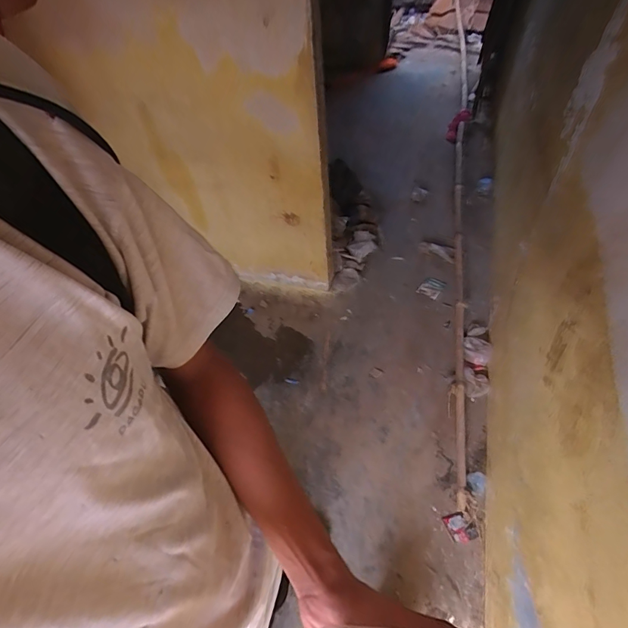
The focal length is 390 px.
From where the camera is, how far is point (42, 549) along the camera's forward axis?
212 millimetres

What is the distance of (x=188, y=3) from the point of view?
1029 millimetres

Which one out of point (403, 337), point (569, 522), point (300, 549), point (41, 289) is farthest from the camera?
point (403, 337)

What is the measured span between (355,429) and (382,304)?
0.597 metres

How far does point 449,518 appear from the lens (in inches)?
50.61

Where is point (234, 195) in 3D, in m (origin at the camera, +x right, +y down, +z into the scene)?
(-0.305, -0.453, 1.513)

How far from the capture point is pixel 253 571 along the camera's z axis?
39.7 cm

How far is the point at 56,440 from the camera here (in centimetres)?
20.1

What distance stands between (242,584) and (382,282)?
158.7 cm

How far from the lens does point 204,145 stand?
1.327 meters

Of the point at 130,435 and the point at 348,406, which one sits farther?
the point at 348,406

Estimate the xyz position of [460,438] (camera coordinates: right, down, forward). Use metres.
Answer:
(0.522, 0.443, 1.409)

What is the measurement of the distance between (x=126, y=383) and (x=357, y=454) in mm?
1315

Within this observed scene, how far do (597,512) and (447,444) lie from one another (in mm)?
756

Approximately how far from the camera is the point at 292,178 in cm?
140.1

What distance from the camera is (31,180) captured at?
203 millimetres

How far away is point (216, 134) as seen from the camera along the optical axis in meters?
1.296

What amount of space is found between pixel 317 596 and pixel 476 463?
4.006ft

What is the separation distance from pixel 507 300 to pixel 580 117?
2.263ft

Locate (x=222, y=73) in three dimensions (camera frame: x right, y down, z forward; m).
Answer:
(-0.267, -0.702, 1.153)

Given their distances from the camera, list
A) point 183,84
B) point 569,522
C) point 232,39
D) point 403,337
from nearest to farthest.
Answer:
point 569,522, point 232,39, point 183,84, point 403,337

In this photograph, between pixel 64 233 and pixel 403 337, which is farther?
pixel 403 337
